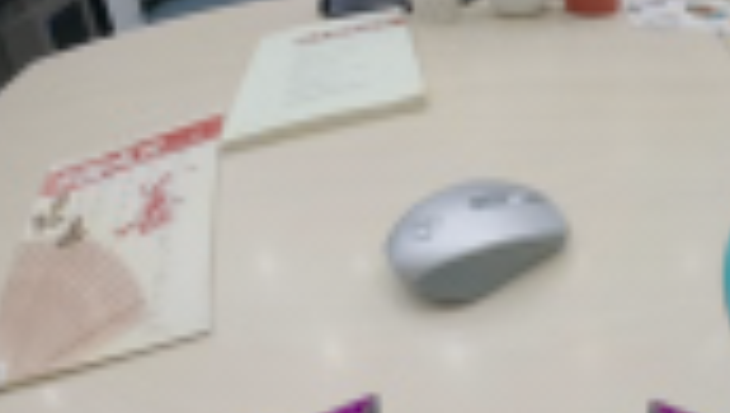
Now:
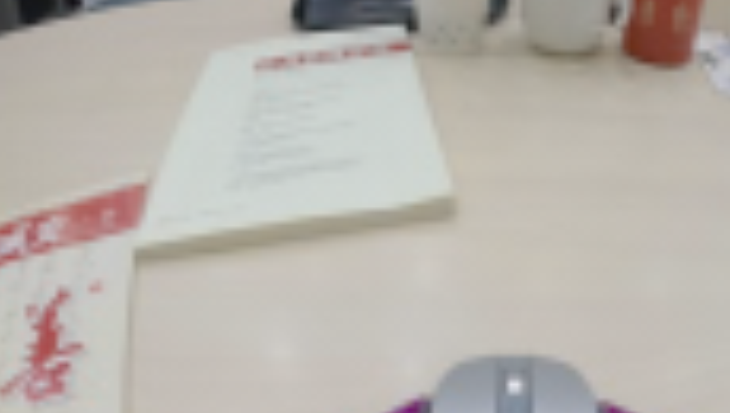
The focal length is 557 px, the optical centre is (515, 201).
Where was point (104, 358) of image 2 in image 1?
[198, 202]
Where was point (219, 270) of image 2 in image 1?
[276, 149]
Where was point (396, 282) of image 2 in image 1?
[387, 142]
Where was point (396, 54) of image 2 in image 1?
[395, 25]
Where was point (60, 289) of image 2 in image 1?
[164, 174]
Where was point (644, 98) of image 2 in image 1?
[573, 37]
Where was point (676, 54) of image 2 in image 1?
[604, 5]
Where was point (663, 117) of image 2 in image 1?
[584, 46]
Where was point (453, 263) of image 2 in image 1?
[424, 130]
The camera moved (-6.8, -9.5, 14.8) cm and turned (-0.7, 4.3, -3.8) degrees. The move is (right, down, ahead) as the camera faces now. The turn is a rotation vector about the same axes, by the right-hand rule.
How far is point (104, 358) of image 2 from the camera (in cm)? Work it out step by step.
In image 1: (198, 202)
Lens distortion: too large to triangulate
Depth by eye ≈ 19.8 cm
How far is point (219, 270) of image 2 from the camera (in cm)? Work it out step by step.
In image 1: (276, 149)
Lens distortion: too large to triangulate
Depth by eye ≈ 25.4 cm
